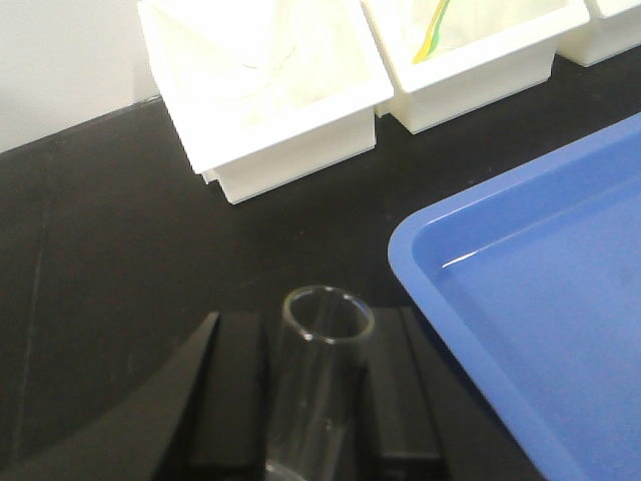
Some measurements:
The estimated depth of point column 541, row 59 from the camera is 40.6 cm.
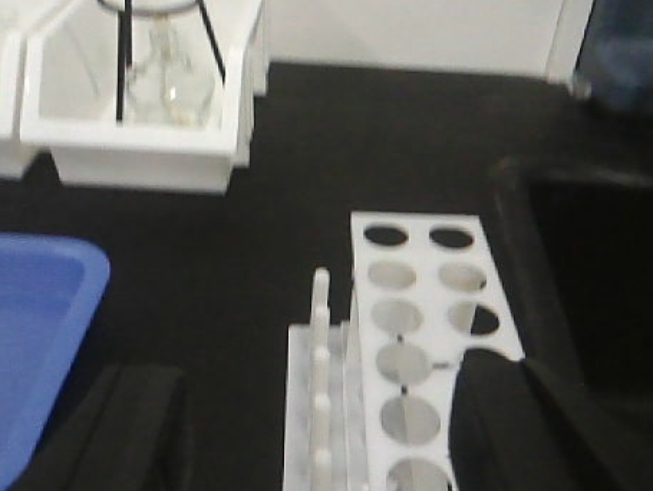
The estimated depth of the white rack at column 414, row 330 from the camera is 31.1 cm.
